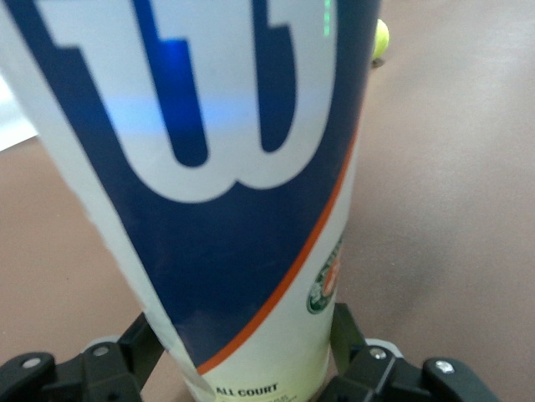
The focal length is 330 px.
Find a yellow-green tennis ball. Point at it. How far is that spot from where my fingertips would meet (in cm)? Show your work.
Where the fingertips would meet: at (249, 327), depth ≈ 16.4 cm
Yellow-green tennis ball: at (383, 43), depth ≈ 51.7 cm
Forward = object depth - fingertip depth = 51.7 - 16.4 = 35.3 cm
Right of the fingertips ≈ 19.2 cm
Down from the fingertips ≈ -32.0 cm
Total distance = sqrt(forward^2 + right^2 + down^2) = sqrt(35.3^2 + 19.2^2 + (-32.0)^2) = 51.4 cm
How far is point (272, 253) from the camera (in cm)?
8.1
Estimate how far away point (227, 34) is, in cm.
5.2
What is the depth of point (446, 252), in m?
0.243
